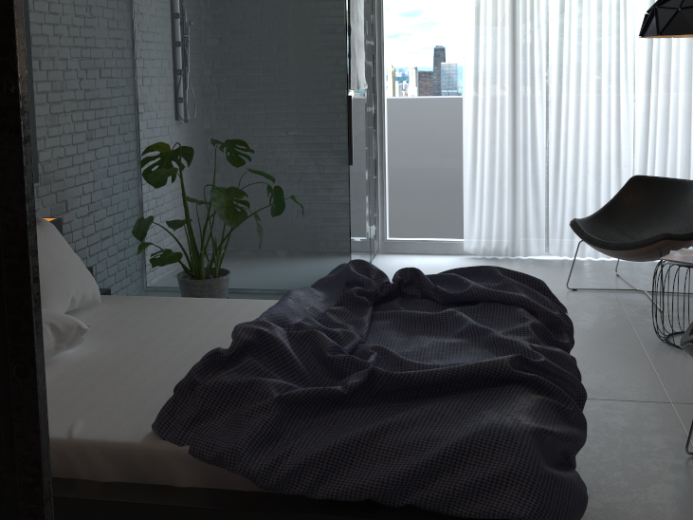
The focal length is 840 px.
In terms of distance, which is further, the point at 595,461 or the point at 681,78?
the point at 681,78

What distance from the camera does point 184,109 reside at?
17.5ft

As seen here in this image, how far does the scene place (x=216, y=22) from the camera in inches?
203

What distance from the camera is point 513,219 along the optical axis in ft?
20.4

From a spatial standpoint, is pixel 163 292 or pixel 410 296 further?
pixel 163 292

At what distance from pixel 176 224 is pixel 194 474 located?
2.95 meters

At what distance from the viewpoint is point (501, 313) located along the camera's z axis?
3018 millimetres

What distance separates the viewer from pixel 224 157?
5356 mm

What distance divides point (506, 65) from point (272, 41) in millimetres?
1869

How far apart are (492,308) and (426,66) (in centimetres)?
356

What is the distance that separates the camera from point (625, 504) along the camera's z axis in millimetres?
2874

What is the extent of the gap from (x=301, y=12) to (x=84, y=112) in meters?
1.43

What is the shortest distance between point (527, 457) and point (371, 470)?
396 millimetres

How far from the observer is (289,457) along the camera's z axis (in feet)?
7.41

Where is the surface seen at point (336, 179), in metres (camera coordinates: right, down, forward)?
(-0.07, -0.50, 5.26)

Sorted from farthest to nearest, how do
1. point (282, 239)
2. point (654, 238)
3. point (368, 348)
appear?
point (282, 239), point (654, 238), point (368, 348)

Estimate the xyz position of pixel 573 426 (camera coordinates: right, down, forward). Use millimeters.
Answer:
(648, 471, 2465)

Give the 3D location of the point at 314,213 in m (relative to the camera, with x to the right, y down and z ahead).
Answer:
(-0.21, -0.30, 5.34)

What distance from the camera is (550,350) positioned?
2.75 m

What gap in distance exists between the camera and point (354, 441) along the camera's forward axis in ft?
7.41

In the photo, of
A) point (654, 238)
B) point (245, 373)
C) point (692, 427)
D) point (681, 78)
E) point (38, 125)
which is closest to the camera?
point (245, 373)

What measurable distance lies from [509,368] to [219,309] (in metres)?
1.53

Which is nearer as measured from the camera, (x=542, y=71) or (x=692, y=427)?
(x=692, y=427)
